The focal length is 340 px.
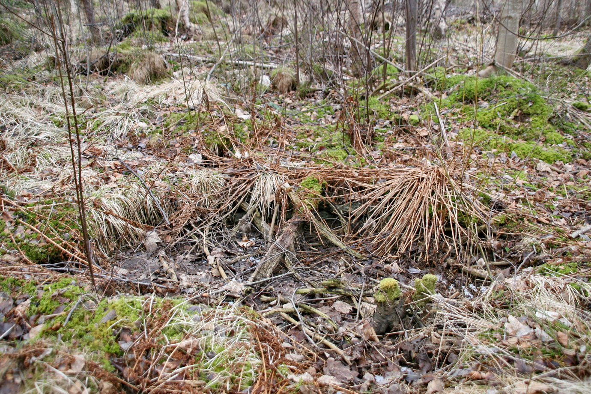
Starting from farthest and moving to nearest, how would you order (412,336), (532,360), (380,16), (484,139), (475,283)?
(380,16) → (484,139) → (475,283) → (412,336) → (532,360)

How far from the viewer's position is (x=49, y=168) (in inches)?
145

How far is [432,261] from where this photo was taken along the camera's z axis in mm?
3260

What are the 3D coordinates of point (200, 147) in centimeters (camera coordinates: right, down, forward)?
(-127, -66, 449)

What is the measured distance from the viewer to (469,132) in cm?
448

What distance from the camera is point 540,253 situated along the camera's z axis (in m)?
2.93

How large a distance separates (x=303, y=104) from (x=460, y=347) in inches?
187

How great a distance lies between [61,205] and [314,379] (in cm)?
276

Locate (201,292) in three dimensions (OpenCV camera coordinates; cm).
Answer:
(-75, 76, 267)

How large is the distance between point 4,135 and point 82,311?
3429mm

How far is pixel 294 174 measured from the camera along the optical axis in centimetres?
390

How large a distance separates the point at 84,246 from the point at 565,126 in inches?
247

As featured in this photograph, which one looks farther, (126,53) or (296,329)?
(126,53)

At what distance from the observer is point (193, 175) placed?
155 inches

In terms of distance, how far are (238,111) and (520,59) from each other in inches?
211

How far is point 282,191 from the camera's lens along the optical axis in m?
3.64

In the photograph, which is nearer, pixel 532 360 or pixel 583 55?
pixel 532 360

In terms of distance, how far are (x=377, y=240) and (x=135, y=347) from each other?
2363mm

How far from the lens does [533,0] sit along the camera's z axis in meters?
4.86

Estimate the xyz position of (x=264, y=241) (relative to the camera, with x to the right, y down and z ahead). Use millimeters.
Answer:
(-322, 466, 3529)

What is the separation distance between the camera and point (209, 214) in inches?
145

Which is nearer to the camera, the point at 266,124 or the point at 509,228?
the point at 509,228

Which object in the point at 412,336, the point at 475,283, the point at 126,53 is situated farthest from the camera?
the point at 126,53
